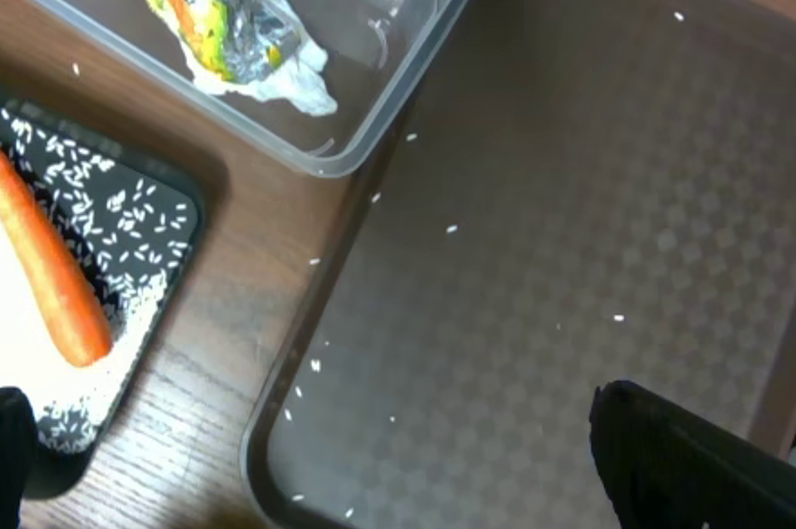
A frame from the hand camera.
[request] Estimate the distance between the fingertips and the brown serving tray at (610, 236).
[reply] approx. 32.6 centimeters
